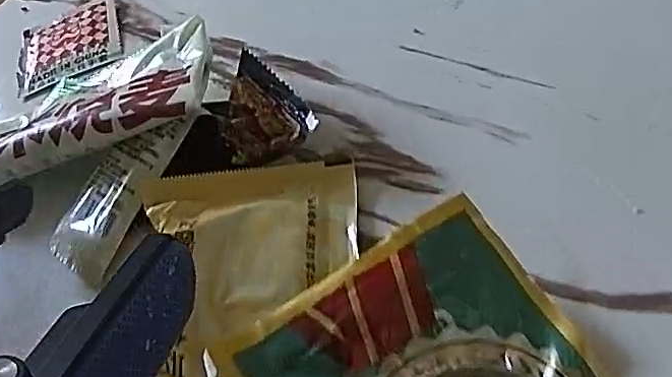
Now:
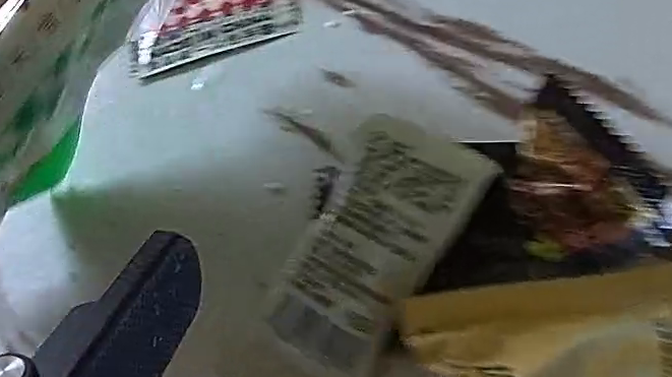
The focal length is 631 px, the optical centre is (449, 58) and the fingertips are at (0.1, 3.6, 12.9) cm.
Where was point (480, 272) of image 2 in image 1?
[187, 169]
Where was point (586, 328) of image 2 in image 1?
[253, 203]
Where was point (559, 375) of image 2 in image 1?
[229, 224]
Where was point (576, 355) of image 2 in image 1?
[243, 213]
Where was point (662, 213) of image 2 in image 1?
[309, 129]
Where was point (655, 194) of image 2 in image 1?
[304, 117]
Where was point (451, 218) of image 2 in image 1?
[173, 141]
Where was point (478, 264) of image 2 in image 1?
[187, 166]
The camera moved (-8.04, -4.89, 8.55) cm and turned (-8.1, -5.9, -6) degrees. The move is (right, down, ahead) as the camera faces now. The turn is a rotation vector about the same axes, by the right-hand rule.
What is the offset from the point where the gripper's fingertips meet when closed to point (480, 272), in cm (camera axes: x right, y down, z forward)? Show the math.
In image 1: (187, 169)
Lens distortion: too large to triangulate
Depth ≈ 14.5 cm
Right of the camera ≈ 0.7 cm
Down from the camera ≈ 5.1 cm
Offset = (right, down, depth) - fingertips = (0.7, 5.1, 14.5) - (0.1, 3.6, 12.9) = (0.6, 1.5, 1.6) cm
Between the fingers? no
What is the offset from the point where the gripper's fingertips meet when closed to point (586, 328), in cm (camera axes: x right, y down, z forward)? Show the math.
In image 1: (253, 203)
Lens distortion: too large to triangulate
Depth ≈ 13.2 cm
Right of the camera ≈ 3.1 cm
Down from the camera ≈ 6.2 cm
Offset = (right, down, depth) - fingertips = (3.1, 6.2, 13.2) - (0.1, 3.6, 12.9) = (3.0, 2.6, 0.3) cm
Between the fingers? no
